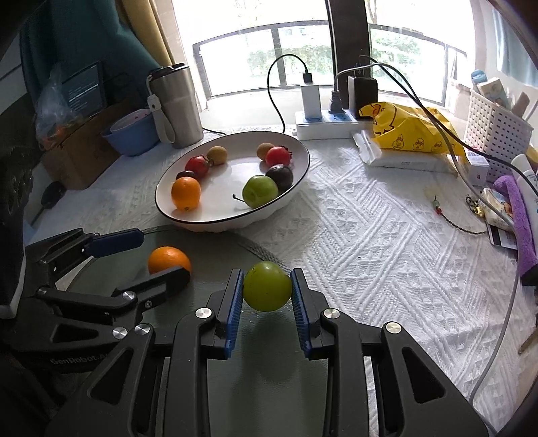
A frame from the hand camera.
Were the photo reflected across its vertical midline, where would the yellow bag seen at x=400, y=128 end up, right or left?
left
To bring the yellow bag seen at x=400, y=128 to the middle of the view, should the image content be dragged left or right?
left
